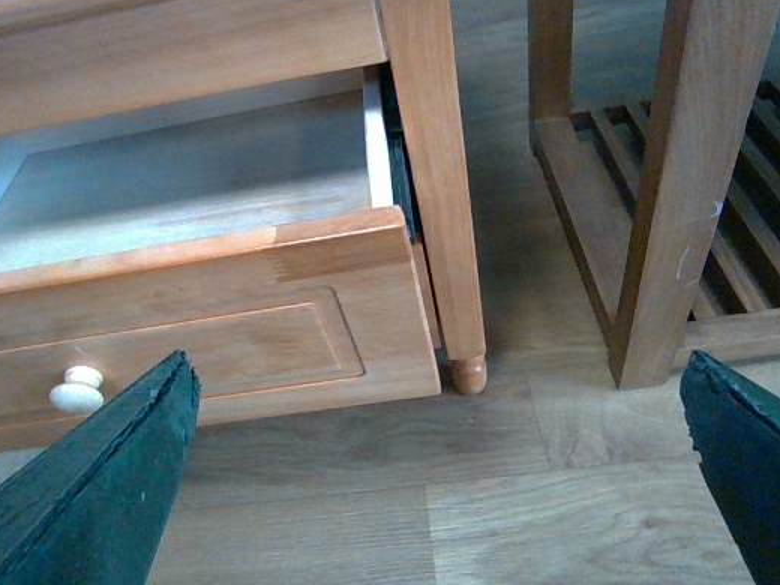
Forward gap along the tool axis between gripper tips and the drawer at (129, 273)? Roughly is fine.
6 inches
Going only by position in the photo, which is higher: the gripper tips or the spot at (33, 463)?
The gripper tips
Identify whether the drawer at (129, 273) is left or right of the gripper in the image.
Left
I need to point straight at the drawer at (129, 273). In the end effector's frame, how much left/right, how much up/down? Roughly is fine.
Left by 5 inches, then down by 3 inches
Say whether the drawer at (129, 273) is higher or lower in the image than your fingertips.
Higher
